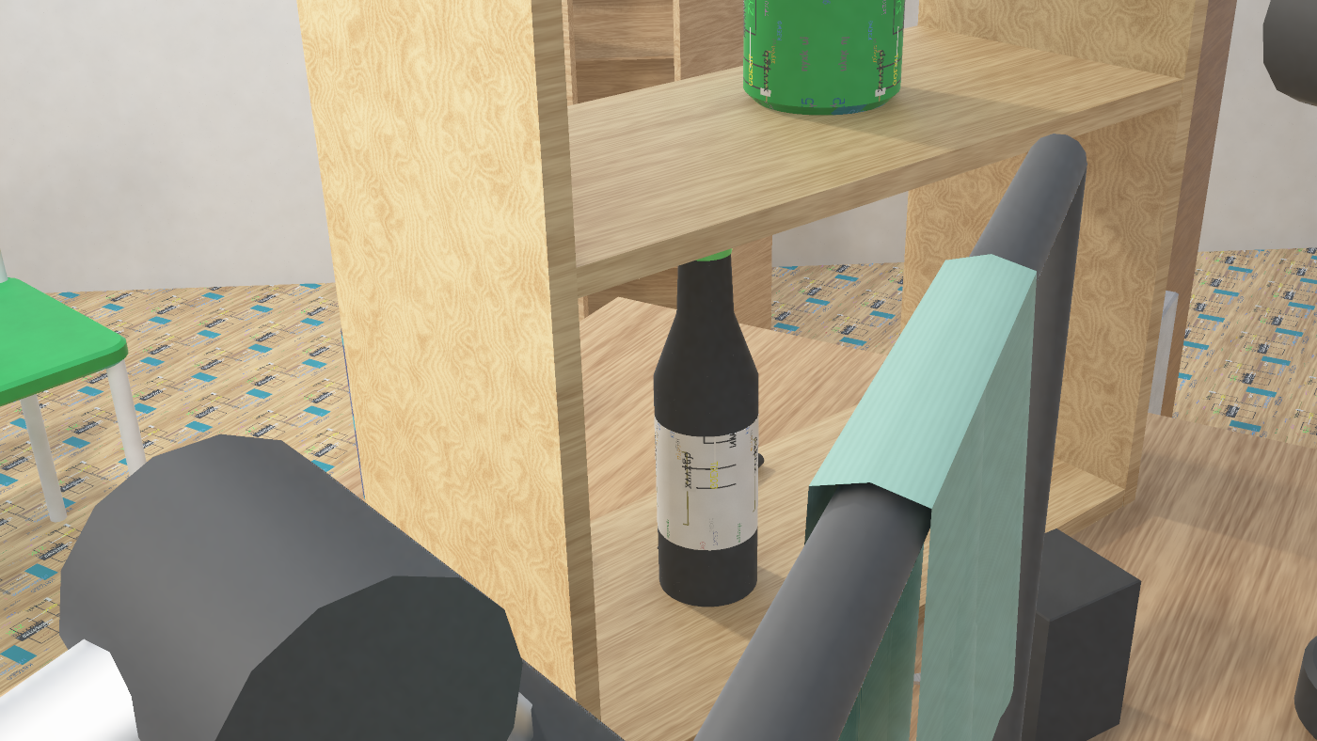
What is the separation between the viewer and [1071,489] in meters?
0.93

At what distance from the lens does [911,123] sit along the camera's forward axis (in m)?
0.74

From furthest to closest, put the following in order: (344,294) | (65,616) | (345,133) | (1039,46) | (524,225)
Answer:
(1039,46) > (344,294) > (345,133) > (524,225) > (65,616)

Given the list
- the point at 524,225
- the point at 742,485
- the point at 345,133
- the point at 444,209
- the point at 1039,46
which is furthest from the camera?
the point at 1039,46

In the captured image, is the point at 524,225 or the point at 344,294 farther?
the point at 344,294

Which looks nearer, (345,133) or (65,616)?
(65,616)

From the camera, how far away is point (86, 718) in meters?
0.40

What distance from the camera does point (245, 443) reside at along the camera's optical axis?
459 millimetres

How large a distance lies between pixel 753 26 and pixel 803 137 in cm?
7.8

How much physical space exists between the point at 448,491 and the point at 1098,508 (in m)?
0.45

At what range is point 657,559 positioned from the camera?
869 mm

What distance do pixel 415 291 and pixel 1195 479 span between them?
0.59m

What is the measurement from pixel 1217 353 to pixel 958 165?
2.50m

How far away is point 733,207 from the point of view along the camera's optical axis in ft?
2.06

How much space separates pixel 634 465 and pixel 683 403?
0.24 metres

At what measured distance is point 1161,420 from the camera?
41.07 inches

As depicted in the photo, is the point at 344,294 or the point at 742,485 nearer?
the point at 344,294

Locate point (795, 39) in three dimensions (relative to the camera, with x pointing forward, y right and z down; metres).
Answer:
(0.740, 0.073, -0.176)

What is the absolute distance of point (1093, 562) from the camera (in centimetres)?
71.5

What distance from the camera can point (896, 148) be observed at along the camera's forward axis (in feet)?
2.31

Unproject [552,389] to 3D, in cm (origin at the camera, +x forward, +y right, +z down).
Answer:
(58.5, -4.5, 0.8)

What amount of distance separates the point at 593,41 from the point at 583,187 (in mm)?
2251

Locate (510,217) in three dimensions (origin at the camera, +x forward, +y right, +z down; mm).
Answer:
(570, -61, -63)
